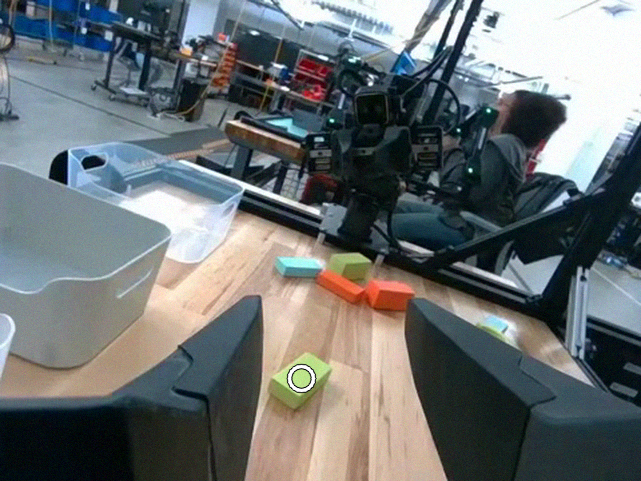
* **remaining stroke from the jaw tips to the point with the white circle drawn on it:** 202 mm
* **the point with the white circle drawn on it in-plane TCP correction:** 16 mm left / 171 mm down
